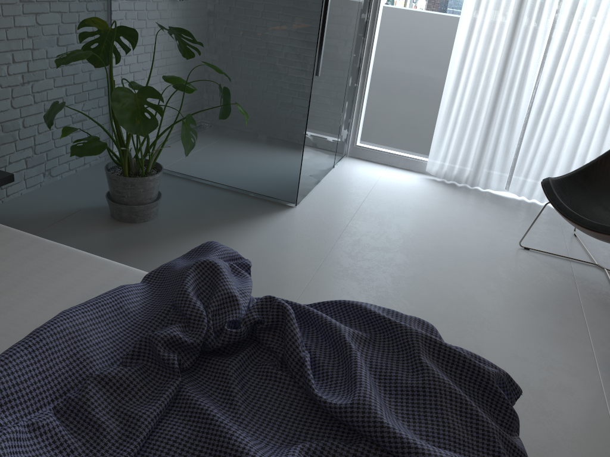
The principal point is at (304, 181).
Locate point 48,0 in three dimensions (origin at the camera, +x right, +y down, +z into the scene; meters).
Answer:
(-1.40, -0.99, 2.88)

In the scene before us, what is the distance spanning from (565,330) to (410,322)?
1500mm

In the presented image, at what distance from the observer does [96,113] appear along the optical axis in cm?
346

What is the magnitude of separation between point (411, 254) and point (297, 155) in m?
0.90

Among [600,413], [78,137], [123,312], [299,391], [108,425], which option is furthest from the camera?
[78,137]

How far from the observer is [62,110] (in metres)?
3.17

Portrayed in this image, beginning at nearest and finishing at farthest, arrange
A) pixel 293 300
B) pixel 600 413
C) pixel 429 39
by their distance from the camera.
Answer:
pixel 600 413, pixel 293 300, pixel 429 39

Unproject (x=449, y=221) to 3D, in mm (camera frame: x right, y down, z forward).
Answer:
(938, 260, 3415)

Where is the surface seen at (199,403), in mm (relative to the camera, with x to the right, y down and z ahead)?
(-216, 454, 1076)

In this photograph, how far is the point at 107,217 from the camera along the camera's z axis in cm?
290

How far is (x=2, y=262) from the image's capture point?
1636 millimetres

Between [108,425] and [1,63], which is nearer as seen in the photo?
[108,425]

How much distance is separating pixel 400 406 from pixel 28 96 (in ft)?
8.75

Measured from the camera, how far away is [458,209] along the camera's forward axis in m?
3.63

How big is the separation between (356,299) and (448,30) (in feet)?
7.66

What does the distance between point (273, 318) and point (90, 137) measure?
76.5 inches

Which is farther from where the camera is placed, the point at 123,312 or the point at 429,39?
the point at 429,39

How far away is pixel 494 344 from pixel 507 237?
46.6 inches

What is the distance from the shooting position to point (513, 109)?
375cm

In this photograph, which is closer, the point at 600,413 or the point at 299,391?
the point at 299,391

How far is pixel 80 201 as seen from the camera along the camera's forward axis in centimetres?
304

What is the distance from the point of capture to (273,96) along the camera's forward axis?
3.14 metres

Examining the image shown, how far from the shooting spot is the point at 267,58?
3080mm
